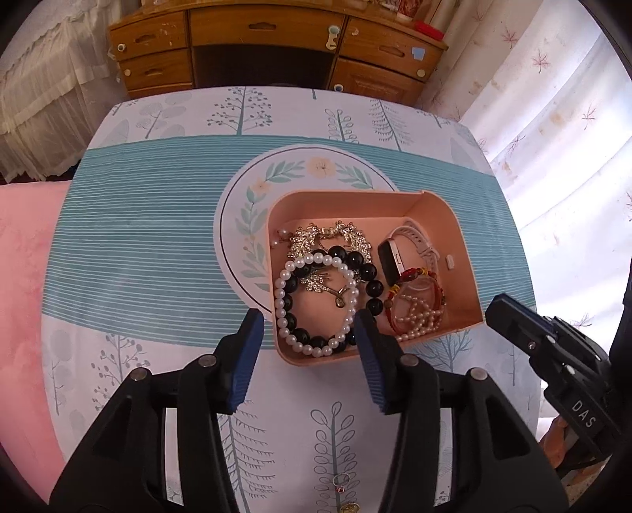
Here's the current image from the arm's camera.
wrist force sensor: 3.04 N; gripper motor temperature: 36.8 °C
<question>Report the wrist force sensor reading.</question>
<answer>3.04 N</answer>
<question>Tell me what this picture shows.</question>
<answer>A black two-jawed gripper is over a table with a plant-patterned cover, where a peach tray holds beaded jewelry and a watch, with a wooden desk and a curtain behind.</answer>
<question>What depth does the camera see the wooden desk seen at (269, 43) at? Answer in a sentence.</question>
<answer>It's about 23.7 inches away.</answer>
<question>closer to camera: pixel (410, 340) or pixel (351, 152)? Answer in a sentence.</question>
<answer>It's pixel (410, 340).</answer>
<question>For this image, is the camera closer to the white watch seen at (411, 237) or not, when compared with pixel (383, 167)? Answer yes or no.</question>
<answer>yes</answer>
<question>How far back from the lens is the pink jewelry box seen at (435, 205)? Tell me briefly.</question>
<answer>Maybe 9.0 inches.</answer>
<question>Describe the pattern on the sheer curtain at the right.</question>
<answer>The white curtain has scattered reddish and tan star-like leaf shapes on it.</answer>
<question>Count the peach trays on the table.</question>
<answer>one</answer>
